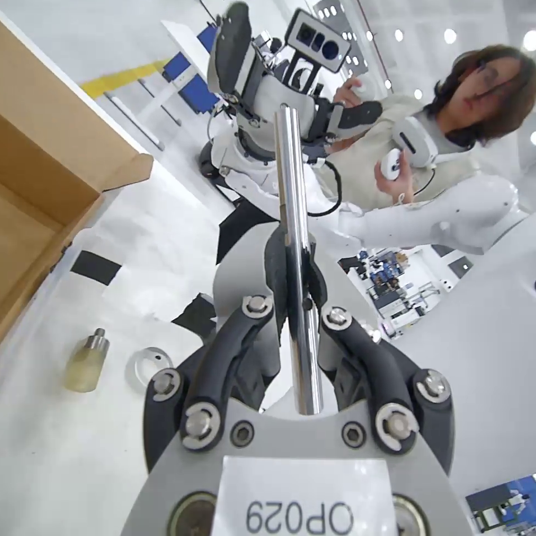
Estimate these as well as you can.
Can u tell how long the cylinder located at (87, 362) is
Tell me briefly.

around 5.6 centimeters

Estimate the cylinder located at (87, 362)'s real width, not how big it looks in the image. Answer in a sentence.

It's about 2.9 centimeters across.

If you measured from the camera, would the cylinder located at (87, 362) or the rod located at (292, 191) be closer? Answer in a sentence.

It looks like the rod is nearer.

